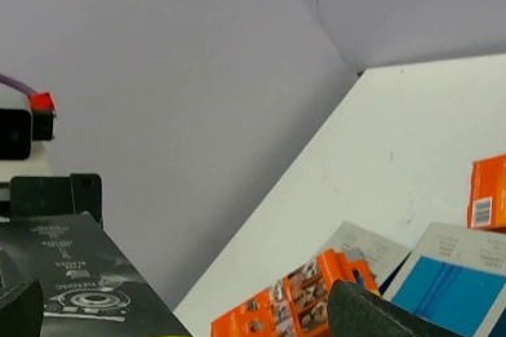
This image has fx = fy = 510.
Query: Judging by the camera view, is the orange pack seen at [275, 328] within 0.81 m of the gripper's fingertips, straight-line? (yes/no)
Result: yes
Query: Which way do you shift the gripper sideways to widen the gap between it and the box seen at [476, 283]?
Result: left
